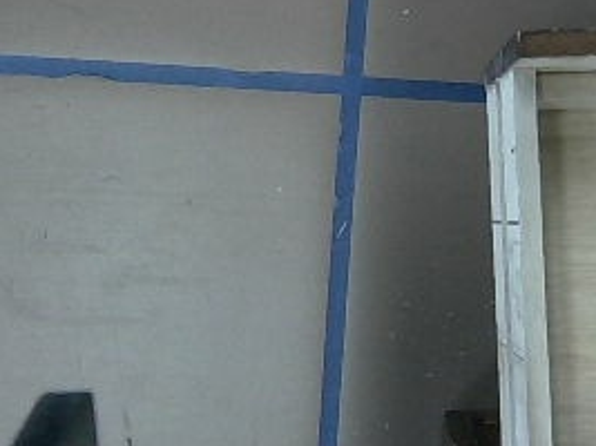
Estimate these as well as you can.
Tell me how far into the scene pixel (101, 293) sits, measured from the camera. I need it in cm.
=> Its depth is about 54.0cm.
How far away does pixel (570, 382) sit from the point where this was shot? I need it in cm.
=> 41.5cm or so.
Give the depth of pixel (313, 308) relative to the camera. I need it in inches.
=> It's 21.1in away.
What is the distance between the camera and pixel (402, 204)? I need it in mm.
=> About 527mm from the camera.
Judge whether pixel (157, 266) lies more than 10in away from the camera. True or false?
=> True.
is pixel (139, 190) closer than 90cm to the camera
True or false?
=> True.
